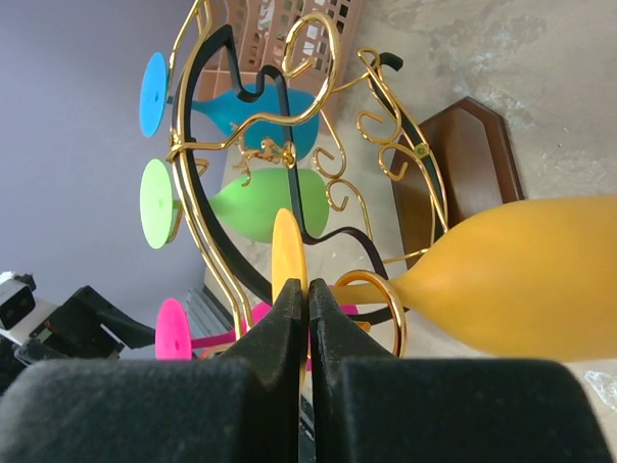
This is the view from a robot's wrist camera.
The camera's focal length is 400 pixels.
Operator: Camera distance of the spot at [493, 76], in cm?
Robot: 39.4 centimetres
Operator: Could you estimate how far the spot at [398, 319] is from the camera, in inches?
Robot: 6.2 inches
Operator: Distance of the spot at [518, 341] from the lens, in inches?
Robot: 6.4 inches
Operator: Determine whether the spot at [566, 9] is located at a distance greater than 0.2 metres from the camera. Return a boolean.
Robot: true
